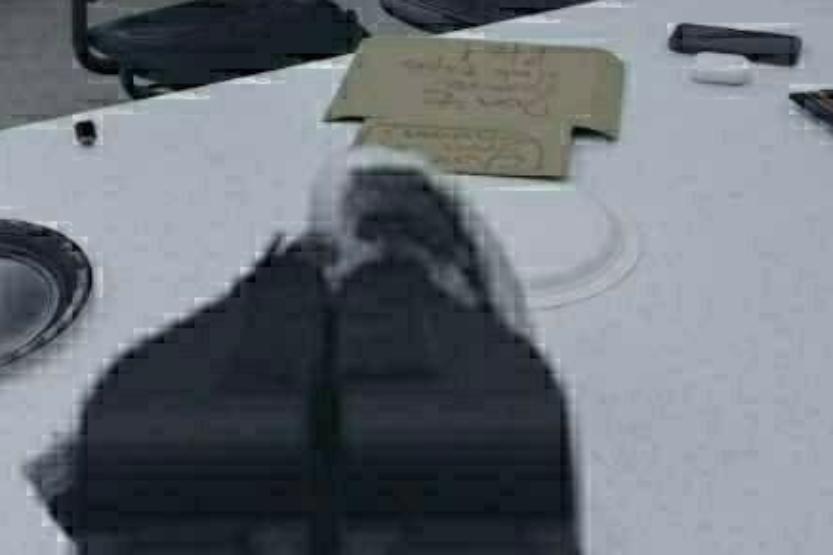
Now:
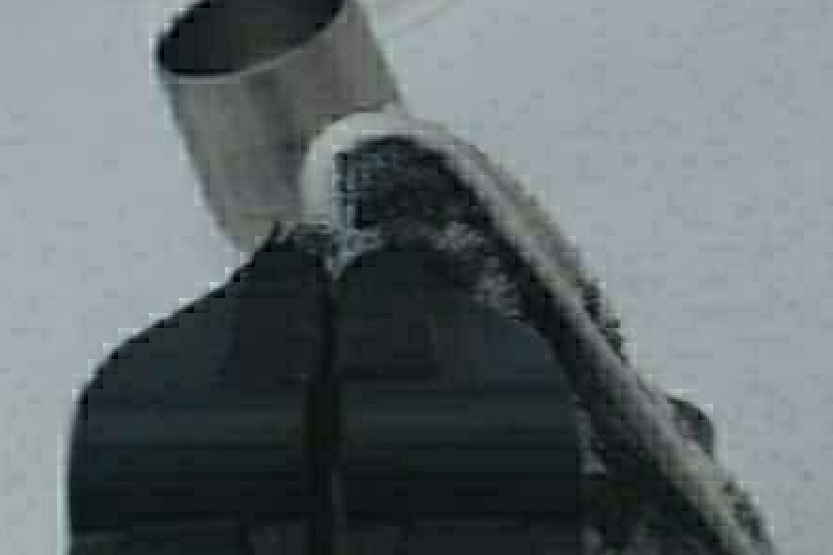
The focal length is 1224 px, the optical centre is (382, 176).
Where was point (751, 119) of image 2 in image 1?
[735, 467]
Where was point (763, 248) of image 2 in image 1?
[708, 551]
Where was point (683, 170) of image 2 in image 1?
[681, 483]
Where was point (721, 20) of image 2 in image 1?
[745, 392]
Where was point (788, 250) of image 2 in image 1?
out of view
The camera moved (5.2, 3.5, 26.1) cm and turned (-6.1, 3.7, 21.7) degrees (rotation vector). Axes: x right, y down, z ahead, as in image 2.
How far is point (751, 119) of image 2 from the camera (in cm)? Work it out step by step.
In image 1: (735, 467)
Lens distortion: small
Without the rotation = (735, 467) rotated by (6.1, -3.7, -21.7) degrees = (704, 200)
Disparity in y = 200 − 119 = 81 px
Pixels from centre = 200 − 176 = 24 px
Depth = (focal length × move down − pixels from centre × move ahead) / disparity = (1224 × 3.5 − 24 × 26.1) / 81 = (4284 − 626.4) / 81 = 3657.6 / 81 = 45.2 cm
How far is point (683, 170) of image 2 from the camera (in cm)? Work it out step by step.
In image 1: (681, 483)
Lens distortion: small
Without the rotation = (681, 483) rotated by (6.1, -3.7, -21.7) degrees = (661, 234)
Disparity in y = 234 − 170 = 64 px
Pixels from centre = 234 − 176 = 58 px
Depth = (focal length × move down − pixels from centre × move ahead) / disparity = (1224 × 3.5 − 58 × 26.1) / 64 = (4284 − 1513.8) / 64 = 2770.2 / 64 = 43.3 cm
